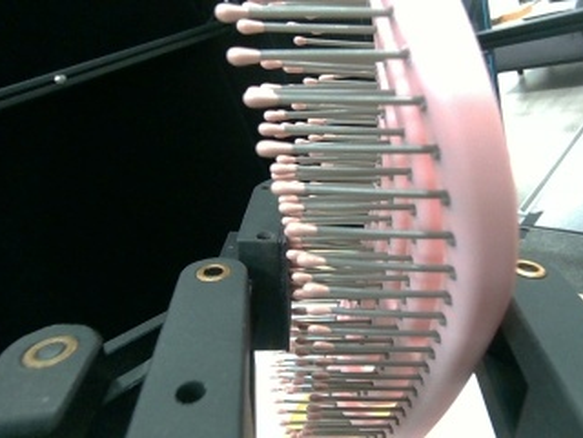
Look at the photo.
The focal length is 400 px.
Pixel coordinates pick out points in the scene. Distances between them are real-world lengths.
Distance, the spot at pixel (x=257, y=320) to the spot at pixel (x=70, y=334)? About 0.034 m apart.
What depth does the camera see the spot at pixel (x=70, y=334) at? Approximately 0.064 m.
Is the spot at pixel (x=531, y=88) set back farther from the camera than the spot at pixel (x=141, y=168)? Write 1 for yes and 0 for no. 1
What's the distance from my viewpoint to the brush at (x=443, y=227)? The camera is 0.062 m from the brush at (x=443, y=227).
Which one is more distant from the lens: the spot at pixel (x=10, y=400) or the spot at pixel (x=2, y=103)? It would be the spot at pixel (x=2, y=103).
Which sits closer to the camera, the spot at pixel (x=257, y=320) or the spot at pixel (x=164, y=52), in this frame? The spot at pixel (x=257, y=320) is closer to the camera.
